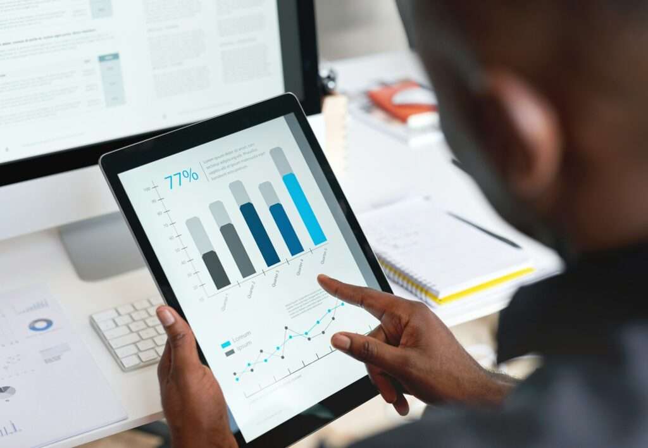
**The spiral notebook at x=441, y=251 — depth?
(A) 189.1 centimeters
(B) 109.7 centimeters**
A

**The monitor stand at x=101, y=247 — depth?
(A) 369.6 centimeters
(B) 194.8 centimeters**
B

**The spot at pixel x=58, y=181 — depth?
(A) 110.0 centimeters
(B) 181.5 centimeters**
B

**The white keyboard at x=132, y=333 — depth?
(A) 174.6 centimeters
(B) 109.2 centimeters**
A

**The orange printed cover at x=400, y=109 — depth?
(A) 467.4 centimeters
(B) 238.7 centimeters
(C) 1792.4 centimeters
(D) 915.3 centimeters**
B

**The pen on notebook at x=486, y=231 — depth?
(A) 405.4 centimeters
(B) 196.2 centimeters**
B

